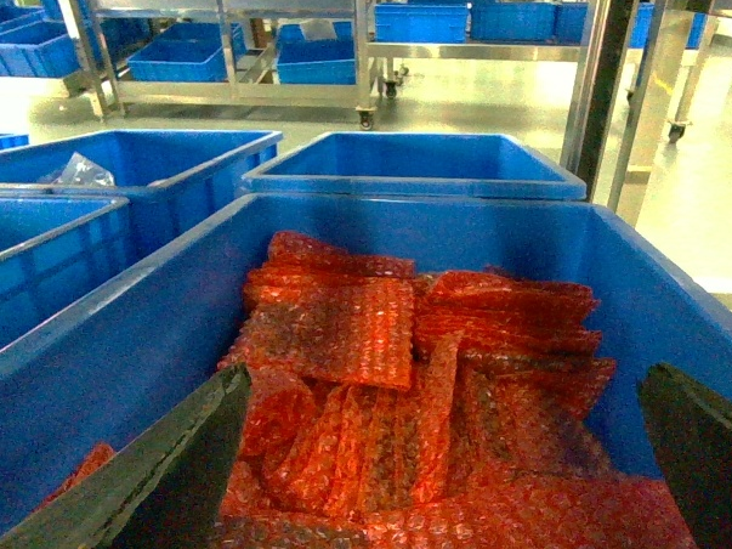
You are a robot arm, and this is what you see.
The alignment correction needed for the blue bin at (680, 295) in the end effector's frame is 15.7 cm right and 8.8 cm down.
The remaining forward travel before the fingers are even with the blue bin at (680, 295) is 16.8 cm.
